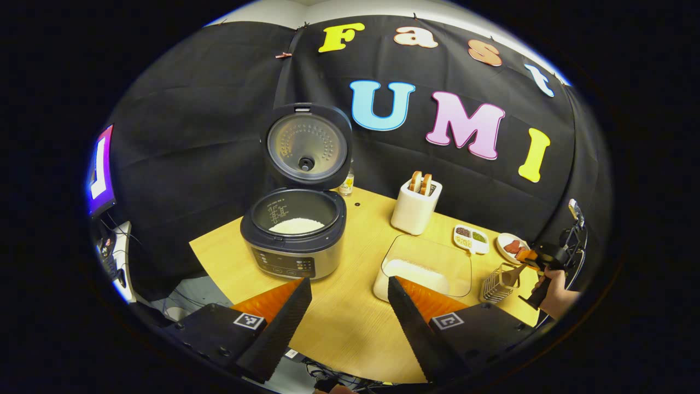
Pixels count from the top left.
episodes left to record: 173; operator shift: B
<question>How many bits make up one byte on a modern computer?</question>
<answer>Eight bits</answer>
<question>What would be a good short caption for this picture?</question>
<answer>Robot gripper at a kitchen-style table</answer>
<question>Work out whether pixel x=220, y=110 or pixel x=283, y=174 is the more distant one.</question>
<answer>pixel x=220, y=110</answer>
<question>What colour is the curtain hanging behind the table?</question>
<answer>Black</answer>
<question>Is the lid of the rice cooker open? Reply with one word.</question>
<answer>Yes</answer>
<question>Who's closer to the camera, the rice cooker at x=295, y=241 or the white toaster at x=415, y=205?</question>
<answer>the rice cooker</answer>
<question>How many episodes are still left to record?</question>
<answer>173 episodes</answer>
